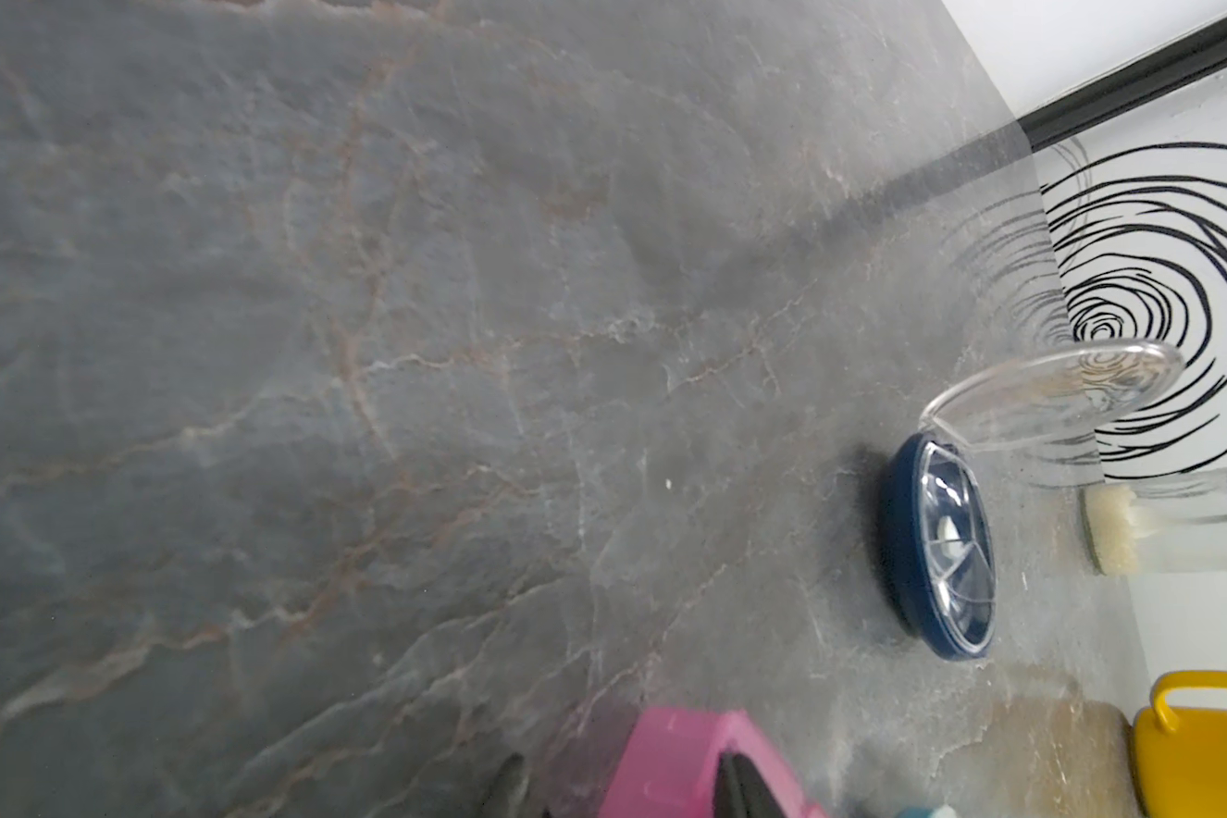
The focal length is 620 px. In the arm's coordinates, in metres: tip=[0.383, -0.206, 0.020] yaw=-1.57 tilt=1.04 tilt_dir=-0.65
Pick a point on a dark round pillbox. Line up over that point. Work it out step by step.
Dark round pillbox: at (938, 544)
Spot straight below the gripper: (560, 763)
Error right in the image ≈ 0.148 m
Error up in the image ≈ 0.044 m
Image right, in the arm's axes = (cos(yaw), sin(yaw)) = (cos(-1.57), sin(-1.57)) = (0.001, -1.000)
Image up, in the arm's axes = (-sin(yaw), cos(yaw)) = (1.000, 0.001)
Move = error right × image right + error up × image up = 0.148 × (0.001, -1.000) + 0.044 × (1.000, 0.001) = (0.044, -0.148) m
New position = tip + move = (0.383, -0.206) + (0.044, -0.148) = (0.427, -0.354) m
Distance to move = √(0.044² + (-0.148)²) = 0.154 m
Lined up to begin with (within 0.02 m)? 0.154 ≥ 0.02, so no
